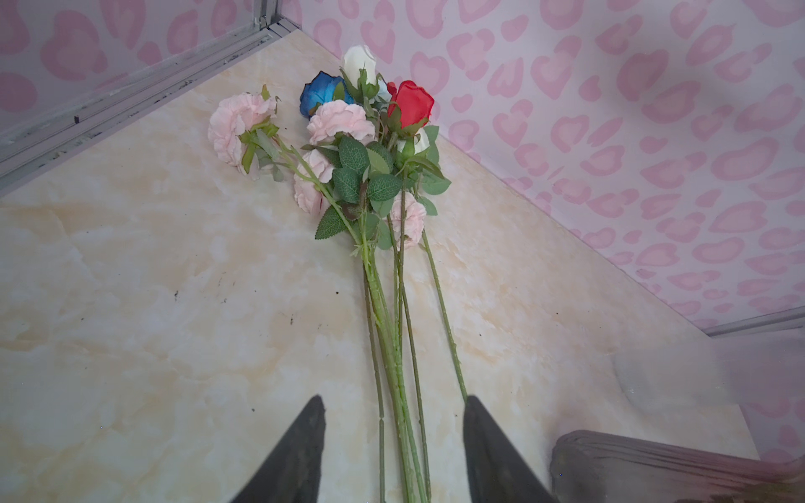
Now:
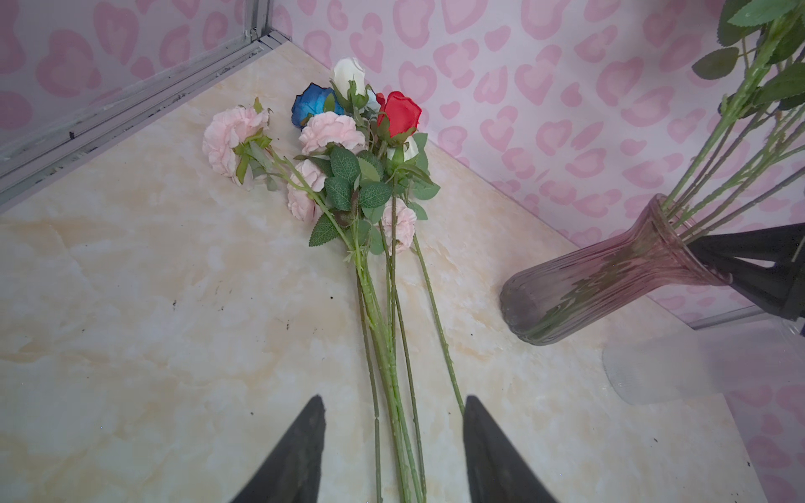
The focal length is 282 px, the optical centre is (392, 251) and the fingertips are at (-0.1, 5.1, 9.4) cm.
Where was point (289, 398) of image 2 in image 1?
[292, 396]
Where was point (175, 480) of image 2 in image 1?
[173, 477]
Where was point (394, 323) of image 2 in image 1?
[401, 321]
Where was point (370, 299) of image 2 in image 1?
[376, 295]
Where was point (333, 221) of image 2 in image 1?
[340, 214]
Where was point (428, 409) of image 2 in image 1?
[435, 411]
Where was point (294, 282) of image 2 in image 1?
[299, 276]
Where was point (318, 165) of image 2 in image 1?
[326, 155]
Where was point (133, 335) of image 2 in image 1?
[133, 326]
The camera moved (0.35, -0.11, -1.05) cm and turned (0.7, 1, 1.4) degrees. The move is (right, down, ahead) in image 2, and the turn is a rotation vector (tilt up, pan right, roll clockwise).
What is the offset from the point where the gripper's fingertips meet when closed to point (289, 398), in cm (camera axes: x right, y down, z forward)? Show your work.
Match in image 1: (292, 396)
Lens distortion: small
With the camera's turn undone = (292, 396) rotated by (-0.7, -1, -1.4) degrees = (289, 404)
Shift in y = 404 − 398 = 6 px, too small to triangulate
Depth ≈ 24.7 cm
Right of the camera ≈ -9.0 cm
Down from the camera ≈ 12.1 cm
From the fingertips = (right, down, depth) − fingertips = (-9.0, 12.1, 24.7) − (-0.1, 5.1, 9.4) = (-8.9, 7.0, 15.3) cm
Is that point where the fingertips would close? no
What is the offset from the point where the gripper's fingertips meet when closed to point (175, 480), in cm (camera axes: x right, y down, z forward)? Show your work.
Match in image 1: (173, 477)
Lens distortion: small, but non-square pixels can throw off triangulation
Depth ≈ 19.4 cm
Right of the camera ≈ -14.9 cm
Down from the camera ≈ 14.8 cm
From the fingertips = (right, down, depth) − fingertips = (-14.9, 14.8, 19.4) − (-0.1, 5.1, 9.4) = (-14.8, 9.7, 10.0) cm
Is that point where the fingertips would close? no
